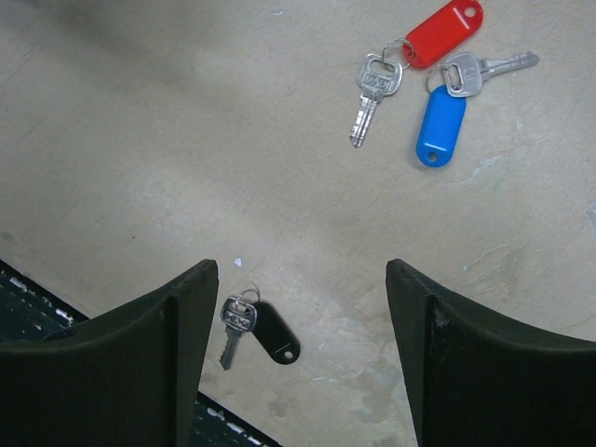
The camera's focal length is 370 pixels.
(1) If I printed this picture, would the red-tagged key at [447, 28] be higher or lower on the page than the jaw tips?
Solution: higher
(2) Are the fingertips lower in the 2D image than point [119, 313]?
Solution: no
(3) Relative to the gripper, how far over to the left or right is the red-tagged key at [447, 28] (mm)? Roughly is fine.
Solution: 82mm right
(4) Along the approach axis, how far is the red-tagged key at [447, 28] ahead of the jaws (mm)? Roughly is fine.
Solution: approximately 133mm
